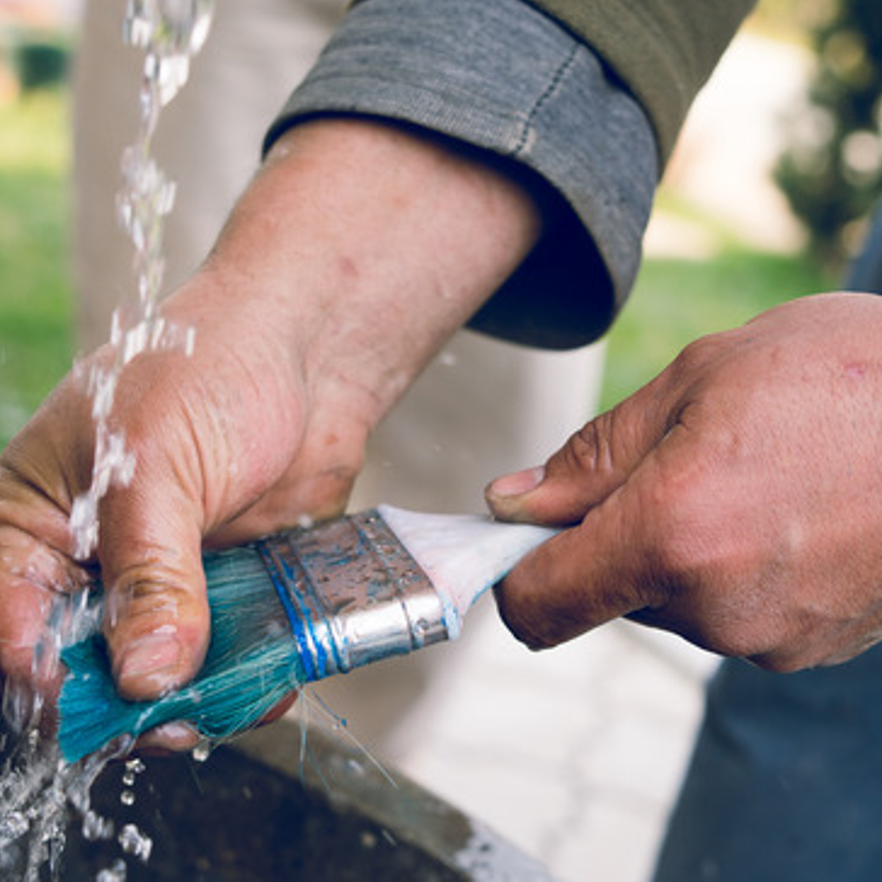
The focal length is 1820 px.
Q1. What is the distance between the camera and the paint brush at (301,619)? Answer in a sentence.
A1. The camera sees the paint brush at (301,619) at a depth of 46 centimeters.

Q2. What's the depth to the spot at pixel (376,219)? Answer in a sentence.
A2. The distance between the lens and the spot at pixel (376,219) is 55 centimeters.

Q3. Let me know the depth of the spot at pixel (788,379). Answer in a sentence.
A3. The camera's distance to the spot at pixel (788,379) comes out to 46 centimeters.

Q4. How far is the spot at pixel (747,621) from where the picture was taken? Answer in a sentence.
A4. From where the picture was taken, the spot at pixel (747,621) is about 47 centimeters away.

Q5. Say whether the spot at pixel (313,270) is located less than 100 centimeters from the camera that shot this. (Y/N)
A5. Y

Q6. If you measured straight from the spot at pixel (376,219) to the paint brush at (301,619) with a ruler, what would you get? Answer in a sentence.
A6. The direct distance between the spot at pixel (376,219) and the paint brush at (301,619) works out to 14 centimeters.

